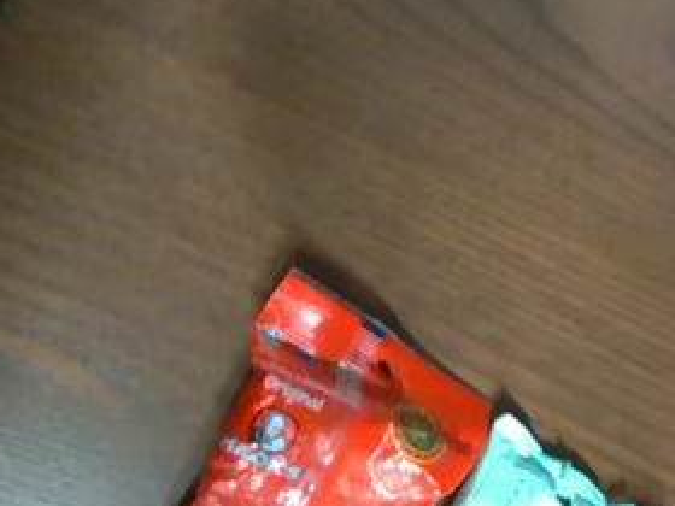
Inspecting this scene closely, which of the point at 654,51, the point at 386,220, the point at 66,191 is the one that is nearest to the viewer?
the point at 66,191

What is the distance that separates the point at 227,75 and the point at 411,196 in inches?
3.68

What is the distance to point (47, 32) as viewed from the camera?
330mm

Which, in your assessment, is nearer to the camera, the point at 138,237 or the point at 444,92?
the point at 138,237

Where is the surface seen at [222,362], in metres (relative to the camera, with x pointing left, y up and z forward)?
(0.047, -0.046, 0.333)

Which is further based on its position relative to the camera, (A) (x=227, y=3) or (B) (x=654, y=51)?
(B) (x=654, y=51)

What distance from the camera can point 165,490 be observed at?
1.067ft

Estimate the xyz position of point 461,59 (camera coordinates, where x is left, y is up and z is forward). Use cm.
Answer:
(-5.8, 8.9, 36.4)

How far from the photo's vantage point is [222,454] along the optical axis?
0.302 metres

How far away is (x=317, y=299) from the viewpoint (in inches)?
12.46

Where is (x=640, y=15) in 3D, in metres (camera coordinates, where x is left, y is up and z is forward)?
(-0.152, 0.119, 0.385)

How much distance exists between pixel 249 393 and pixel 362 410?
0.146 feet

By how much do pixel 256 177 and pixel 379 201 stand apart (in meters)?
0.054

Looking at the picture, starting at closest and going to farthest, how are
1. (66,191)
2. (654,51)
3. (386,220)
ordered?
1. (66,191)
2. (386,220)
3. (654,51)

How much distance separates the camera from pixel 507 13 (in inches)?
14.57

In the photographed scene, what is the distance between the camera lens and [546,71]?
1.220 ft

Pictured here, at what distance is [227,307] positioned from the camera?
0.335m

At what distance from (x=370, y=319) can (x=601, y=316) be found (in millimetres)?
121

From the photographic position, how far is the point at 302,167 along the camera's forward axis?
346mm

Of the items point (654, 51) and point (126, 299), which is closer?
point (126, 299)

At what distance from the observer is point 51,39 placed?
33.0 centimetres

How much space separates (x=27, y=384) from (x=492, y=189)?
0.702 ft

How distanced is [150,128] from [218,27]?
0.052 meters
